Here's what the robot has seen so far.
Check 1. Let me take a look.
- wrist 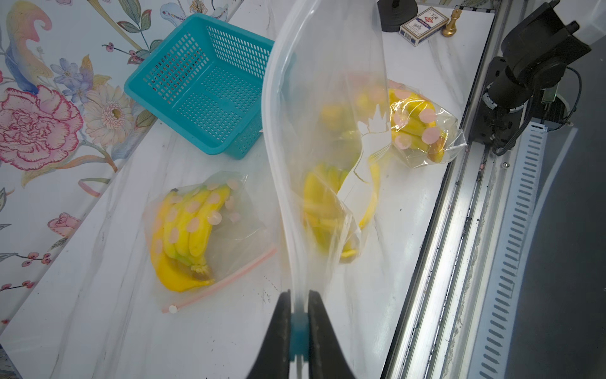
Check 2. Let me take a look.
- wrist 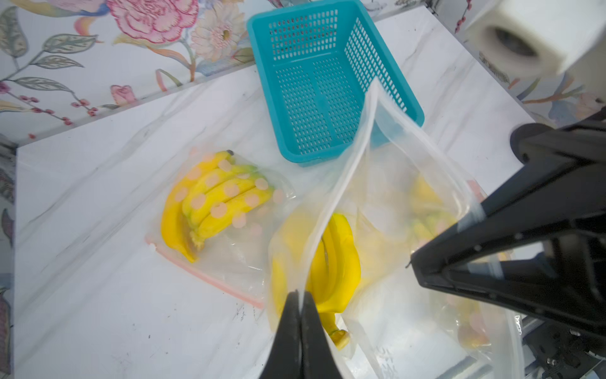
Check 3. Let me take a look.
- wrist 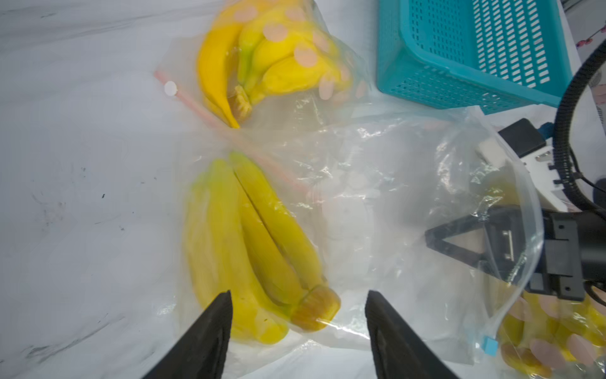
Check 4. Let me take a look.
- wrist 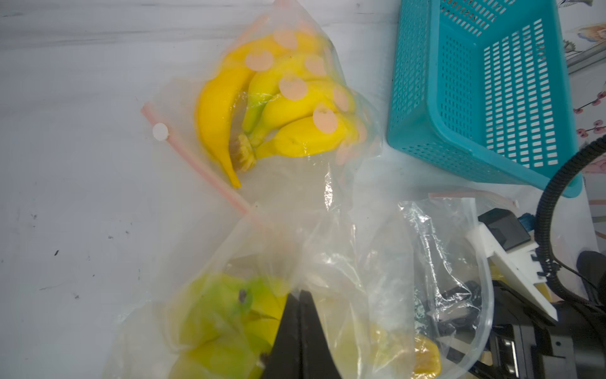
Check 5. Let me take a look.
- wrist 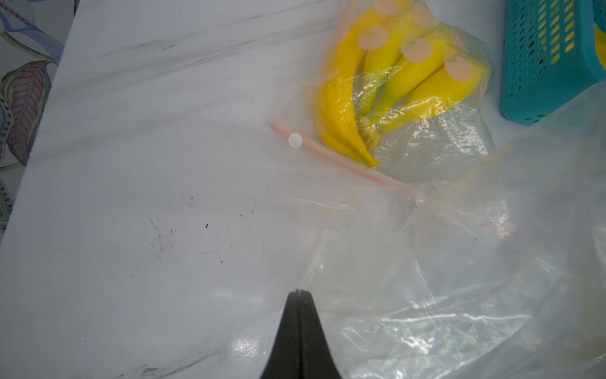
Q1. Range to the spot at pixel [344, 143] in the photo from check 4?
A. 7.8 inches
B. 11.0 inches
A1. A

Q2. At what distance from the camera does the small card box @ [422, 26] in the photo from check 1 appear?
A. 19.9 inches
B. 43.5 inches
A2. A

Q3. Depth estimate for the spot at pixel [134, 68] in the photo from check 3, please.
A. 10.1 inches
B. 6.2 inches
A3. A

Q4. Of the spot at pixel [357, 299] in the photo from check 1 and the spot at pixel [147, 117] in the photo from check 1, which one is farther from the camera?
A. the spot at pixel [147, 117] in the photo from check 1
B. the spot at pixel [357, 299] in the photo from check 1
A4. A

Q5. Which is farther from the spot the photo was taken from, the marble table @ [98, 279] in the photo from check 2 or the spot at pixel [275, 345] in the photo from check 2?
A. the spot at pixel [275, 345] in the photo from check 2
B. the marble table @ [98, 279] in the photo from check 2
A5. B

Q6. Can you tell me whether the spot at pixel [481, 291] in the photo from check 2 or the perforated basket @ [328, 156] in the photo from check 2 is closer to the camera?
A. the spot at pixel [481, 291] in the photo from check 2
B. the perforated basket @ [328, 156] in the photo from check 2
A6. A

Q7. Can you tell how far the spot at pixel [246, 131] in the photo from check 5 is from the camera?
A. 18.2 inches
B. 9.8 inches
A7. B

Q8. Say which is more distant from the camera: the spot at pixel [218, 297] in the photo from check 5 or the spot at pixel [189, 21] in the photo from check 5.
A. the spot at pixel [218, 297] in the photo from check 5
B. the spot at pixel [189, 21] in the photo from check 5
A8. B

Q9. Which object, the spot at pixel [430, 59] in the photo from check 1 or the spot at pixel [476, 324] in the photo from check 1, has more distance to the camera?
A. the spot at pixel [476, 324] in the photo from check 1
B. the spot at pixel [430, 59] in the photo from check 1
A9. B

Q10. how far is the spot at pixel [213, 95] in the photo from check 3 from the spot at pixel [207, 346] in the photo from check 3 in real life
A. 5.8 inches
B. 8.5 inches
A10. B

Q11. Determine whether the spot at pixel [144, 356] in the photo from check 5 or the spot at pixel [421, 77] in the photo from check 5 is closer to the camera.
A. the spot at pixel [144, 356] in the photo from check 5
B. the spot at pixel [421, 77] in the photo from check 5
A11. B

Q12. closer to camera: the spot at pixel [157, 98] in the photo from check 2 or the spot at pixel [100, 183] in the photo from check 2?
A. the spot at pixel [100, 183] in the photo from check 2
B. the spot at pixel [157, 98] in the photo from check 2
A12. A

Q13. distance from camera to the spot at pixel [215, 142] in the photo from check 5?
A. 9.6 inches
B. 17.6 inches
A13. A

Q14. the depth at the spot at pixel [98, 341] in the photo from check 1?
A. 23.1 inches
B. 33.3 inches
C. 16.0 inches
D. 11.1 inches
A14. C

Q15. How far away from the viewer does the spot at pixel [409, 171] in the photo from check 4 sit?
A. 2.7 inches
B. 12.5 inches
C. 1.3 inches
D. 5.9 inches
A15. B

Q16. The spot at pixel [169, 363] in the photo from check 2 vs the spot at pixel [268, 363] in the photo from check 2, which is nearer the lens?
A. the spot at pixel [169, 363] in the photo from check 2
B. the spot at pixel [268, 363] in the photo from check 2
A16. B

